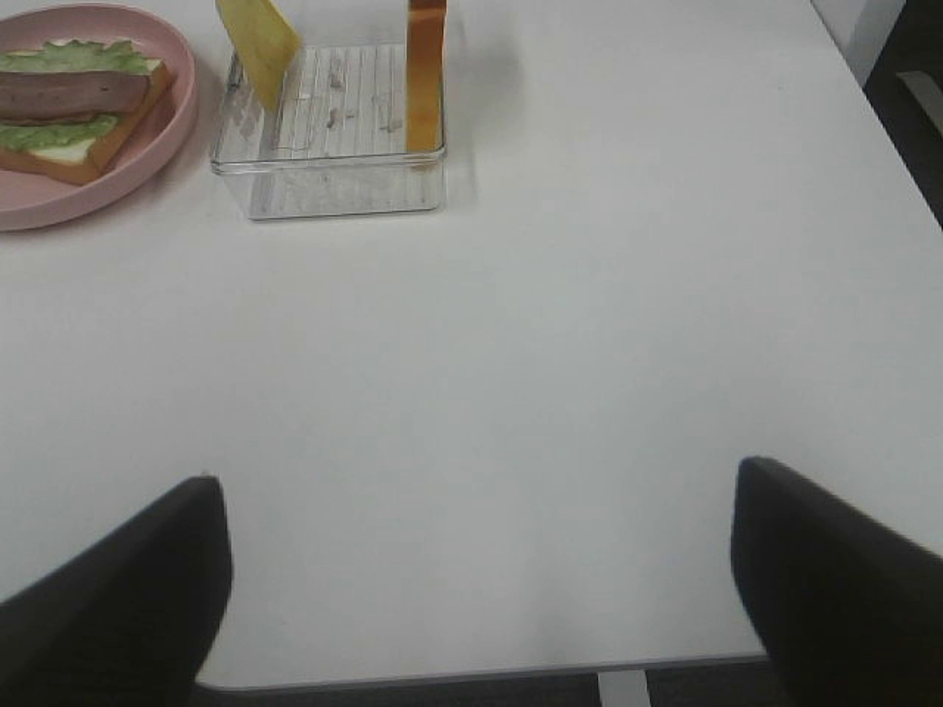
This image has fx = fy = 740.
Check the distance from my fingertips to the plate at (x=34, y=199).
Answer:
Close to 43.8 cm.
